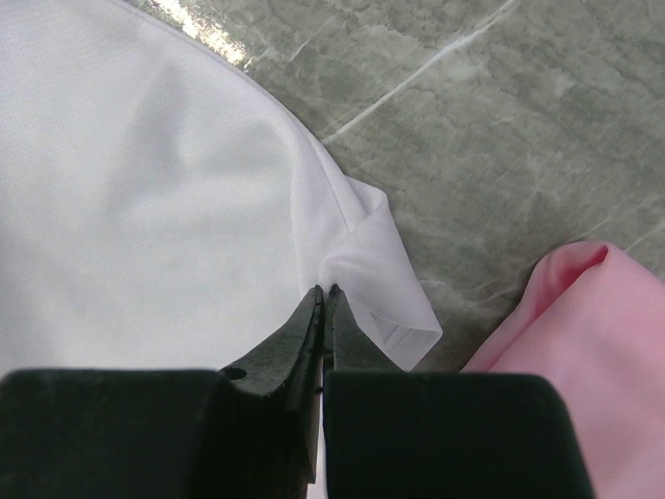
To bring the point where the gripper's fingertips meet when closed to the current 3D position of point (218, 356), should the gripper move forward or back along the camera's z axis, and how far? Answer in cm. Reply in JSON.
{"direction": "forward", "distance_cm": 2.7}

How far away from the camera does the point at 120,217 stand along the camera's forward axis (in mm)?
157

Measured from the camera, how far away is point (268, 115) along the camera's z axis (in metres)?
0.14

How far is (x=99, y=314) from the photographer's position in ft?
0.55

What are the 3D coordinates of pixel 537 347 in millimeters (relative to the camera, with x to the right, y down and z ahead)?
(78, 40, 161)

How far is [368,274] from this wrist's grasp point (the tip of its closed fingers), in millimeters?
21

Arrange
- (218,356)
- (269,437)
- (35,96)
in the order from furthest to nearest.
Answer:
(218,356), (35,96), (269,437)

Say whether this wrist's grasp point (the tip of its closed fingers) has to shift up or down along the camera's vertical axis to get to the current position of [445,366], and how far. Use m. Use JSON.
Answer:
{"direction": "down", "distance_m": 0.036}

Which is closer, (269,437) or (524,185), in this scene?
(269,437)

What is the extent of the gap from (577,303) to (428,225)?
0.207ft

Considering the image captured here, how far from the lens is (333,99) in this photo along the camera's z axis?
0.15 meters

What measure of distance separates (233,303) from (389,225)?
72mm

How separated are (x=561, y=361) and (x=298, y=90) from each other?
147mm

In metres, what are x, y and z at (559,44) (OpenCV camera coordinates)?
(0.081, -0.075, 0.150)

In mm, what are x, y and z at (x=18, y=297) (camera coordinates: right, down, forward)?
(-131, 21, 165)

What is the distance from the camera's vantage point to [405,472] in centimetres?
2.9

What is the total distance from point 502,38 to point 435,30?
0.03m

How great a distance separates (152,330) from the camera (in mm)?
172

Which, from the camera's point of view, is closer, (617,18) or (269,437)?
(269,437)

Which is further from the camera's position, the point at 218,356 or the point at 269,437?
the point at 218,356

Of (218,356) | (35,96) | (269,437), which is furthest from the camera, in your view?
(218,356)

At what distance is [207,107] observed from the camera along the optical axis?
145mm

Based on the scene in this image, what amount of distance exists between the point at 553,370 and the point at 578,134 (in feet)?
0.31

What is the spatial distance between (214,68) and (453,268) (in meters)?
0.12

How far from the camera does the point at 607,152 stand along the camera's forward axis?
163 millimetres

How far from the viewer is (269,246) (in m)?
0.16

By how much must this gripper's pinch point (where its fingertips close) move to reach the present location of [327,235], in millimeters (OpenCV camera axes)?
(0, -23, 9)
